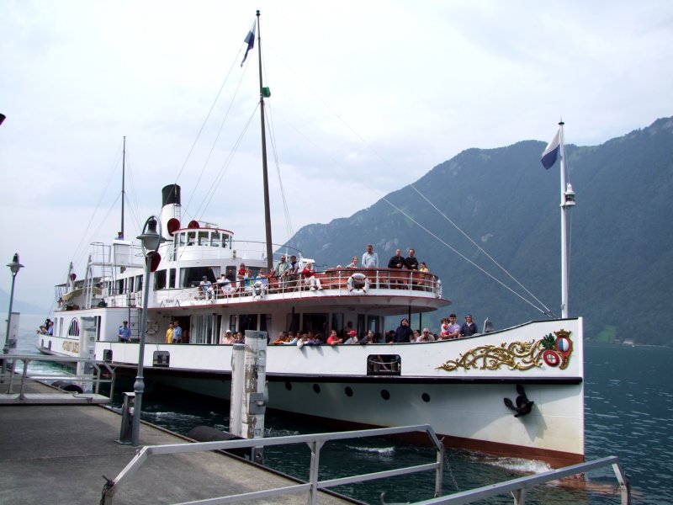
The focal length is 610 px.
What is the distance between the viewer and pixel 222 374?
19.5 m

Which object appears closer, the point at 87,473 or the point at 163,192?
the point at 87,473

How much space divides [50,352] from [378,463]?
29.8 meters

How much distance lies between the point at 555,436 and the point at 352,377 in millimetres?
5394

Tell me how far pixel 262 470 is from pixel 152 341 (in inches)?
720

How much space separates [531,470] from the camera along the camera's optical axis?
540 inches

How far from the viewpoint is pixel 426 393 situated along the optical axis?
15805mm

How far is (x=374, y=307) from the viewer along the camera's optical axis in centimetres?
1922

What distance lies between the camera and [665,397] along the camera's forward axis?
38781 mm

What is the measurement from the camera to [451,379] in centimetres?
1512

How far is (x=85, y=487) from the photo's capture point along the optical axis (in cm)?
721

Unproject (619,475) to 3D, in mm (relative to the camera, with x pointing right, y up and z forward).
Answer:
(3097, -2444, 6637)

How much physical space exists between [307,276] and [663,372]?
56622 mm

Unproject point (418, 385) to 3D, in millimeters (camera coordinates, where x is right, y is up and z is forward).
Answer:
(2147, -3468, 15875)

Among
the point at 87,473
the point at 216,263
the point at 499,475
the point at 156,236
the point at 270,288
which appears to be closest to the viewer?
the point at 87,473

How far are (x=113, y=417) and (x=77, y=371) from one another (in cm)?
506

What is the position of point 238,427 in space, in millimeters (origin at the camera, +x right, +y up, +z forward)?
(-2263, -4051, 14008)

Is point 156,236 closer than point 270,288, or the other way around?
point 156,236

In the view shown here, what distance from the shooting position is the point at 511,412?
1444 centimetres

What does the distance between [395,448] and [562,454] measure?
14.4 ft

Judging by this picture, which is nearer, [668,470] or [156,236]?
[156,236]

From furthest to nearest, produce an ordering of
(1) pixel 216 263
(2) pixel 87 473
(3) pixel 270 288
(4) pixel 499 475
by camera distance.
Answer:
(1) pixel 216 263 → (3) pixel 270 288 → (4) pixel 499 475 → (2) pixel 87 473

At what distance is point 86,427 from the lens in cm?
1120
